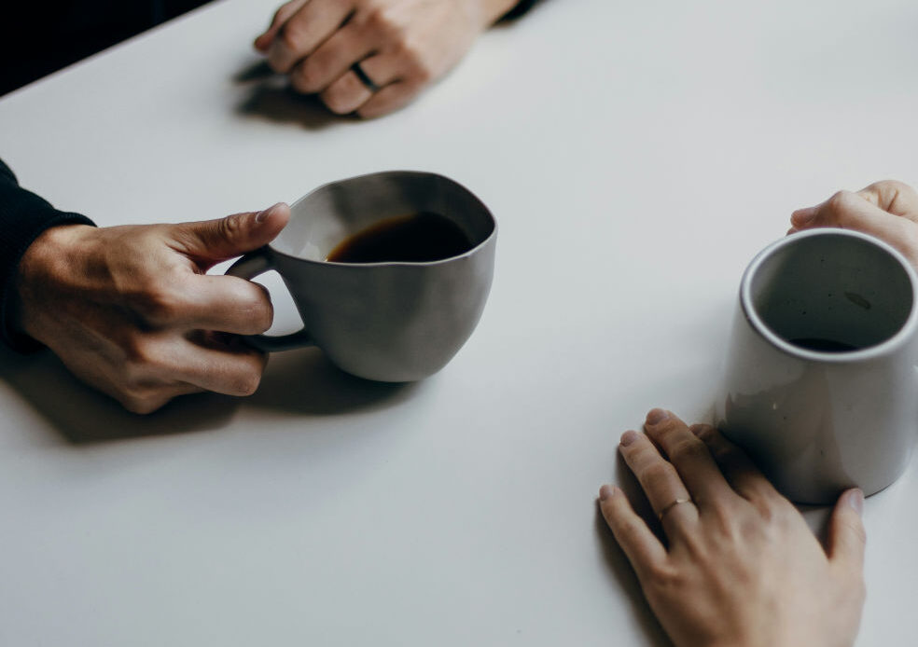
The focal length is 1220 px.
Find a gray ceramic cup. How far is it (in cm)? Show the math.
Pixel: (380, 294)
Edges: (229, 273), (492, 273)
Size in pixels = 492 - 229 = 263 px
Real size ≈ 12.5 cm
Depth = focal length * real size / size in pixels = 1220 * 12.5 / 263 = 58.0 cm
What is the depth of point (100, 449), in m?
0.612
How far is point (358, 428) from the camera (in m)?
0.609
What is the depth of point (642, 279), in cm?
65.8
